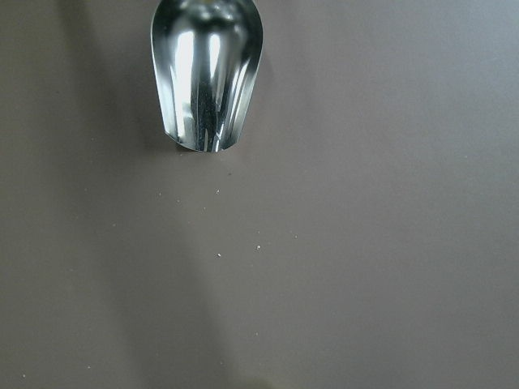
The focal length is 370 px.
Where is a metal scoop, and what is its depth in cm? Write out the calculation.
Location: (208, 73)
Edges: (155, 76), (256, 76)
Size in pixels = 256 - 155 = 101 px
Physical size ≈ 9.1 cm
Distance = focal length * physical size / size in pixels = 370 * 9.1 / 101 = 33.3 cm
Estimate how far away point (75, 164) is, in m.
0.362
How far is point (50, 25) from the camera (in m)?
0.355
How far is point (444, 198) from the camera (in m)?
0.367
